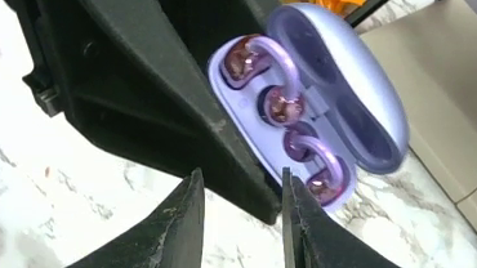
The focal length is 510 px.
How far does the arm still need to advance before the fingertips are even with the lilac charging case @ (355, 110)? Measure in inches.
0.3 inches
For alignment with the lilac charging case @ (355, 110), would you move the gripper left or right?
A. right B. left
A. right
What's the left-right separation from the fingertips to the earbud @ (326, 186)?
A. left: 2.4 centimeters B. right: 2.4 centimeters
B. right: 2.4 centimeters
